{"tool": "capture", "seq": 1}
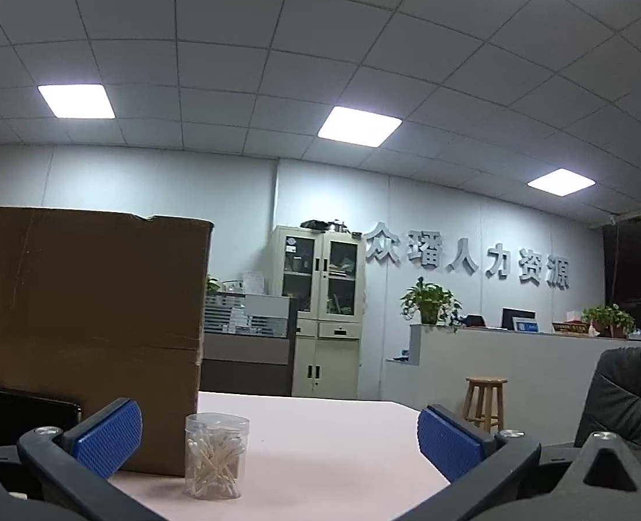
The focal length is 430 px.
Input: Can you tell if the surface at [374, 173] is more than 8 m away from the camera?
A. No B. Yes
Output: A
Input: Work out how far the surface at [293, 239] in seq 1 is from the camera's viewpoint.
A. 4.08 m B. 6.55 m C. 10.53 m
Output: A
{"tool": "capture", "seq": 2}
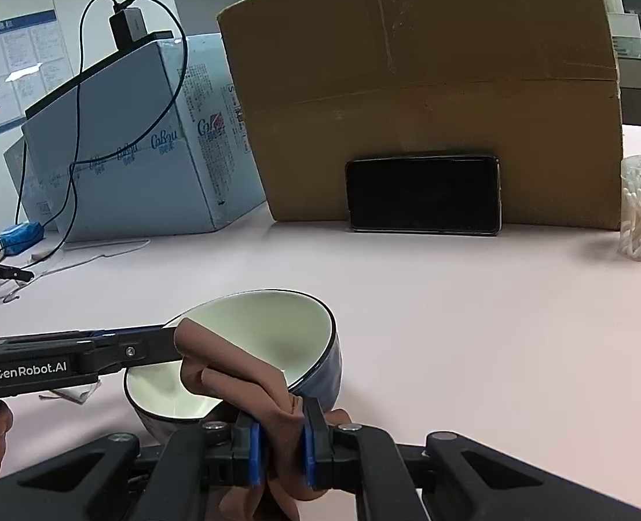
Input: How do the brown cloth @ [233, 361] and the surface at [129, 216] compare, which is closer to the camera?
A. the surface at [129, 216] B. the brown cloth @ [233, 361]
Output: B
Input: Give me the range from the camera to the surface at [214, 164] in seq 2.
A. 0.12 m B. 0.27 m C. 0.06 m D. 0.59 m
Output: D
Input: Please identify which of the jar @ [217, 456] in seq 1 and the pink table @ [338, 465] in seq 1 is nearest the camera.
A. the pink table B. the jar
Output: B
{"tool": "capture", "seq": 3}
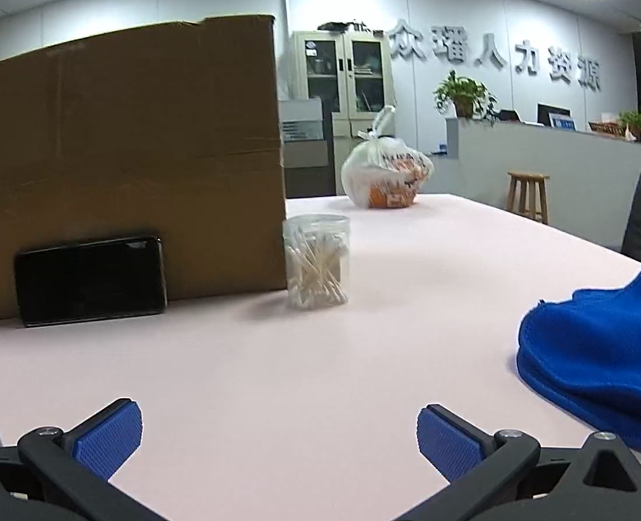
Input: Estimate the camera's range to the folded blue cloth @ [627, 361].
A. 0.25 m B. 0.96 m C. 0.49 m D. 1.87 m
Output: A
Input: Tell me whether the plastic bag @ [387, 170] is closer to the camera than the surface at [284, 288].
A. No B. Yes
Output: A
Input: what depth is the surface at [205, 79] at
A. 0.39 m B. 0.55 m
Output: A
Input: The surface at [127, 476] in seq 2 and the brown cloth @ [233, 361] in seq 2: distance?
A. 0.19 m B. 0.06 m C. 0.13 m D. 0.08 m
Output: B
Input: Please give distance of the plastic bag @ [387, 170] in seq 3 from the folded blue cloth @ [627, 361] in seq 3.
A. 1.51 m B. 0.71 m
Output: B
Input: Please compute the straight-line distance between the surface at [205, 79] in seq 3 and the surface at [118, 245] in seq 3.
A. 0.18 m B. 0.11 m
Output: A
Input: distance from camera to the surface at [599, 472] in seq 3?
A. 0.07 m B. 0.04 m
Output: A
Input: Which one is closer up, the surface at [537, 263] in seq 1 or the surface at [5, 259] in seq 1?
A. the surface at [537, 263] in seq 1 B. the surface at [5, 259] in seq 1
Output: B
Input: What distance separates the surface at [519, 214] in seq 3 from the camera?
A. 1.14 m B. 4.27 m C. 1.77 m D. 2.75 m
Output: D
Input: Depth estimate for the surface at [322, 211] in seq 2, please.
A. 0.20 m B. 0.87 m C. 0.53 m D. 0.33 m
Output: C
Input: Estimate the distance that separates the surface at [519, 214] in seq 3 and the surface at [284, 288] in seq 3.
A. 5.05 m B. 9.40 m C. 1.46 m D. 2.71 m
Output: D
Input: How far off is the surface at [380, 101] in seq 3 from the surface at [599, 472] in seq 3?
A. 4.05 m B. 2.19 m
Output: A
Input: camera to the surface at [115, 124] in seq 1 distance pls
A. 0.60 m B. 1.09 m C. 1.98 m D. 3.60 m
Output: D
